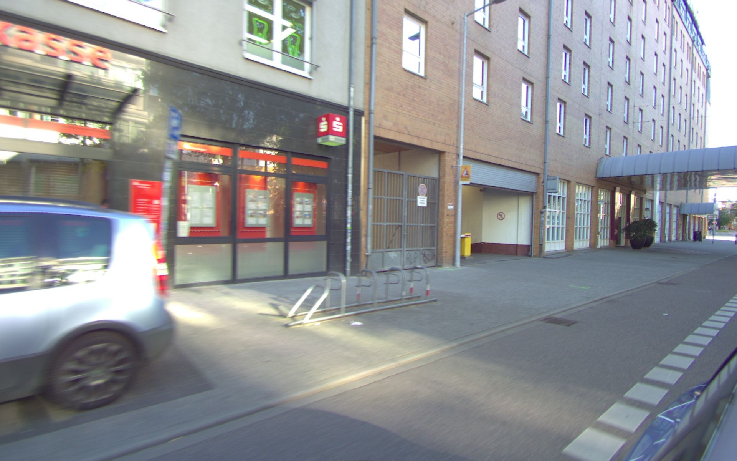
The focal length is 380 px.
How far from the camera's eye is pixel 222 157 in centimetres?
923

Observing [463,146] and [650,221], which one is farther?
[650,221]

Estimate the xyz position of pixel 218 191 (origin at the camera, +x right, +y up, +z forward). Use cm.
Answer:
(-351, 80, 923)

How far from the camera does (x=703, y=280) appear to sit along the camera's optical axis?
446 inches

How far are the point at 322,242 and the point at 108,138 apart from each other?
17.1 feet

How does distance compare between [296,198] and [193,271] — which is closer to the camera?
[193,271]

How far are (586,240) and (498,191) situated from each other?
808 cm

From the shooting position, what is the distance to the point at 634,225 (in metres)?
25.0

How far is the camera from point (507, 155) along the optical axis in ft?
52.2

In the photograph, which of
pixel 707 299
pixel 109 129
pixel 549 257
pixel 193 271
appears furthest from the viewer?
pixel 549 257

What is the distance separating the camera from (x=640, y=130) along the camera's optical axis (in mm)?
29316

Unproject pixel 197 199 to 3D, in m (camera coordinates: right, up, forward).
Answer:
(-3.52, 0.54, 8.08)

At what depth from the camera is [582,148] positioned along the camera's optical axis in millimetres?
21424

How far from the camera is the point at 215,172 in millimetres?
8362

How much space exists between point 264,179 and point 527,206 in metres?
13.8

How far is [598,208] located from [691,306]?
712 inches

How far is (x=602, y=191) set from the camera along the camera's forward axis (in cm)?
2392

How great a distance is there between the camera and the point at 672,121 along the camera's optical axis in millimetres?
36335

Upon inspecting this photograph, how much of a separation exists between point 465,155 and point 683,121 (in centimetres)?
4113

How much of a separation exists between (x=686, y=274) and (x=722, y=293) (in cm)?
421

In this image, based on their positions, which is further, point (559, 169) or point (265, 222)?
point (559, 169)

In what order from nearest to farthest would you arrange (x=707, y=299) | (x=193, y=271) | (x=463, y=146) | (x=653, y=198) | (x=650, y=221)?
(x=193, y=271)
(x=707, y=299)
(x=463, y=146)
(x=650, y=221)
(x=653, y=198)

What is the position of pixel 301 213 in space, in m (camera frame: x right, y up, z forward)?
(-1.59, 0.30, 9.77)
